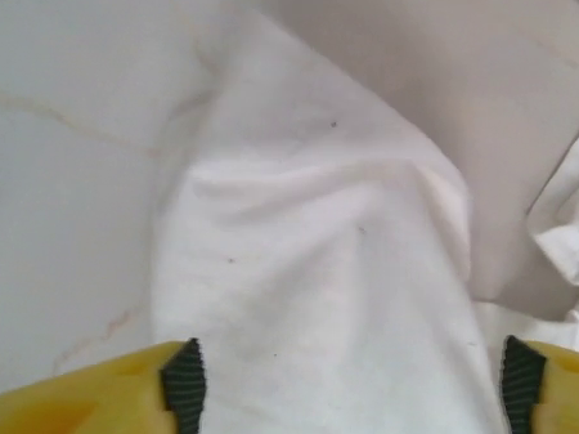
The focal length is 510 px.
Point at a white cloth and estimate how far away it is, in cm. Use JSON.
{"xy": [313, 253], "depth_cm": 21.4}
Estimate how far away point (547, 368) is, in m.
0.077
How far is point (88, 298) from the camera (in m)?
0.197
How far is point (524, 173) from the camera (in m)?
0.234
